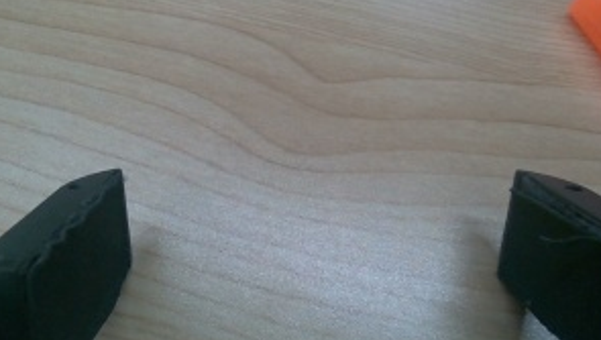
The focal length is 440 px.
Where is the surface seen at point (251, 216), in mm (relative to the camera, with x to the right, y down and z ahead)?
(-12, 11, 105)

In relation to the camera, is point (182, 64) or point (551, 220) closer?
point (551, 220)

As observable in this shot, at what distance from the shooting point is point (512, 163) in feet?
0.377

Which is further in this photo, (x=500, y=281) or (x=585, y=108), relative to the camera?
(x=585, y=108)

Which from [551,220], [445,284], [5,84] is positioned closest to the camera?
[551,220]

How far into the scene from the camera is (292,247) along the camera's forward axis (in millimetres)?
102

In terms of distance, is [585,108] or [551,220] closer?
[551,220]

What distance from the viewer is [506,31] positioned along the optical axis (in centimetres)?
13.6

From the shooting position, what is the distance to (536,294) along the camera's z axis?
3.17 inches

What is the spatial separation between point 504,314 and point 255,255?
0.181 feet

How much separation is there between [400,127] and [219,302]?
6.4cm

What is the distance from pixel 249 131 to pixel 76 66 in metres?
0.055

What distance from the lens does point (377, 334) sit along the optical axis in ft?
0.309

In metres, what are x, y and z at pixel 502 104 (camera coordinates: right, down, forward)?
(0.055, -0.018, 0.123)

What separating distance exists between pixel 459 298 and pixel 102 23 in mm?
124

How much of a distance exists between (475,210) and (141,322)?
0.265 feet

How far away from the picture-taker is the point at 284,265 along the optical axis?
0.328 feet

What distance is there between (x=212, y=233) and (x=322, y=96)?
4.8 centimetres

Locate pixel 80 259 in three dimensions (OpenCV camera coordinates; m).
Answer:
(-0.035, 0.014, 0.068)

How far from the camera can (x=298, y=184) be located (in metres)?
0.109

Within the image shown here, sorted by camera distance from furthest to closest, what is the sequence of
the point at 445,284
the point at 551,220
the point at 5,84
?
the point at 5,84, the point at 445,284, the point at 551,220

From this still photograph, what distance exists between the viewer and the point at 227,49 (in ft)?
0.422

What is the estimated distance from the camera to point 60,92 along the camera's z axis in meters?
0.119
